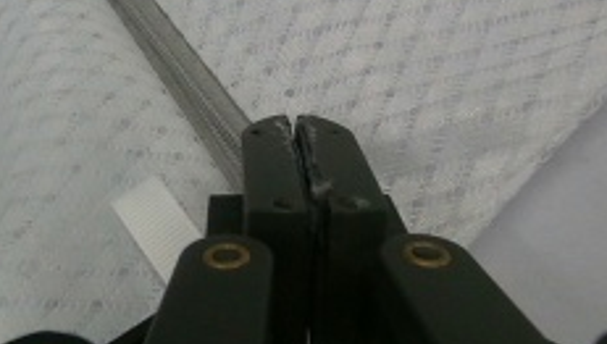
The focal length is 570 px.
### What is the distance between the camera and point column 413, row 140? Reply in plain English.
Depth: 99 millimetres.

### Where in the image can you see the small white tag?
column 153, row 224

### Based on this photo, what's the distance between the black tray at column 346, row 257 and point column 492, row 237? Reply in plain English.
I don't see the black tray anywhere in the frame.

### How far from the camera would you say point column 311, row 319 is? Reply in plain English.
Looks like 78 millimetres.

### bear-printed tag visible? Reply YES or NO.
NO

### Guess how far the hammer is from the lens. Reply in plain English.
This photo doesn't show any hammer.

